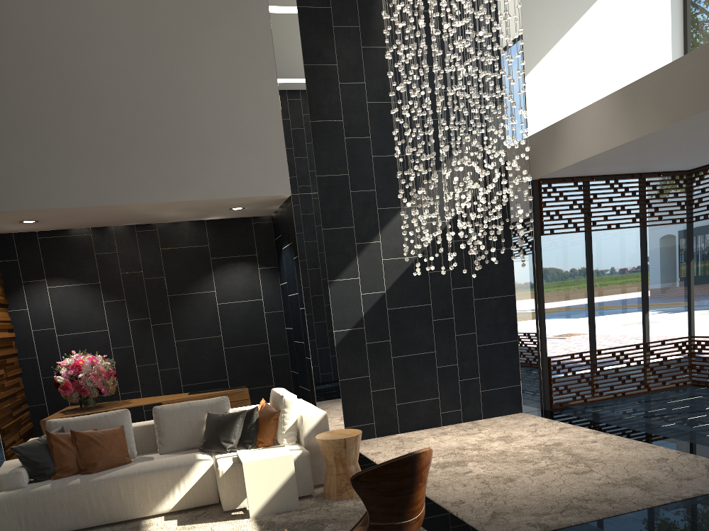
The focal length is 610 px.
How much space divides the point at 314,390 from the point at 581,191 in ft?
13.4

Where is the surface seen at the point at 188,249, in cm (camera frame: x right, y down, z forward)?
(-204, -18, 778)

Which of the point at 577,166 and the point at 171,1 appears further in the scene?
the point at 577,166

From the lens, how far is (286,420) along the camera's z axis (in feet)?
16.9

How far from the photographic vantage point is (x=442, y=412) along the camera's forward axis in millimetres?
7185

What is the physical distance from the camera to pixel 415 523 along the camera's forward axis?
8.38 feet

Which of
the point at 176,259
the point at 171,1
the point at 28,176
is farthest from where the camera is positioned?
the point at 176,259

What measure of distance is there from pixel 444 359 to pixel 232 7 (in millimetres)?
4301

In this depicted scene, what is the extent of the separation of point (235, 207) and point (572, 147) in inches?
147

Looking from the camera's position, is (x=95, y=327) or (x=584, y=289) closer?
(x=95, y=327)

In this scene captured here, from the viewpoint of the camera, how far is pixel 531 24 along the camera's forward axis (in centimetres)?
792

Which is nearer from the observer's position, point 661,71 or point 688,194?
point 661,71

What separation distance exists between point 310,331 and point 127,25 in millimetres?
3430

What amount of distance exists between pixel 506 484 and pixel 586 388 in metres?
3.59

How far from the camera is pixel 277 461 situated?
180 inches

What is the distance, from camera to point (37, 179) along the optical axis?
243 inches

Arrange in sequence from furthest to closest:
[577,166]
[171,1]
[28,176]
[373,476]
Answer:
1. [577,166]
2. [171,1]
3. [28,176]
4. [373,476]

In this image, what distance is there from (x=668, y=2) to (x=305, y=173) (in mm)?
5159

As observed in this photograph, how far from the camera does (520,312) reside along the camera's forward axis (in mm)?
7598

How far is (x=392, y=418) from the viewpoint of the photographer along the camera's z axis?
7.00m

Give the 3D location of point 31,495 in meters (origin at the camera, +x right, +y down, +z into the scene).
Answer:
(-2.52, 1.76, 4.48)

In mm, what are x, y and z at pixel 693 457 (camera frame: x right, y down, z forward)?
(2846, 1578, 4919)

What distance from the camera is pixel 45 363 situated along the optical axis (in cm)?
716
